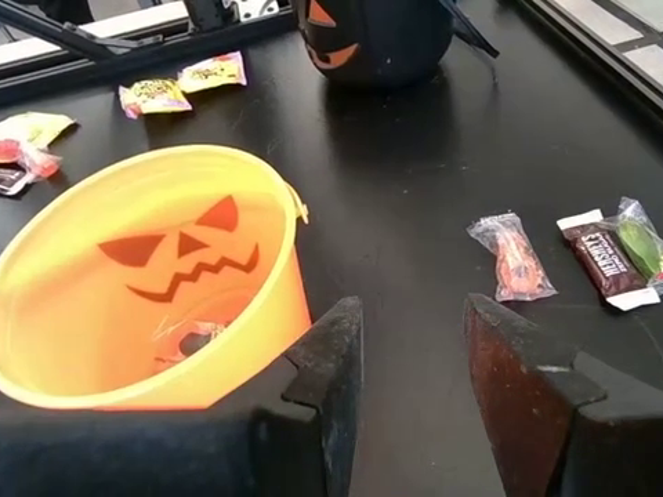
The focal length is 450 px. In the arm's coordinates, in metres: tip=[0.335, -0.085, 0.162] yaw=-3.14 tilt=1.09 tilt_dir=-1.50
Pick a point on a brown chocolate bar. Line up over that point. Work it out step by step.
Brown chocolate bar: pixel (622, 285)
Going straight down, the gripper lands at: (431, 491)
Offset right in the picture ≈ 0.128 m
Offset up in the picture ≈ 0.109 m
Picture right, in the arm's axes = (cos(yaw), sin(yaw)) = (cos(-3.14), sin(-3.14)) = (-1.000, -0.002)
Picture up, in the arm's axes = (-sin(yaw), cos(yaw)) = (0.002, -1.000)
Move = offset right · picture right + offset up · picture up = 0.128 · (-1.000, -0.002) + 0.109 · (0.002, -1.000) = (-0.128, -0.109) m
Goal = tip + move = (0.335, -0.085) + (-0.128, -0.109) = (0.207, -0.194) m
Distance to move = √((-0.128)² + (-0.109)²) = 0.168 m
Lined up before moving (within 0.02 m)? 0.168 ≥ 0.02, so no
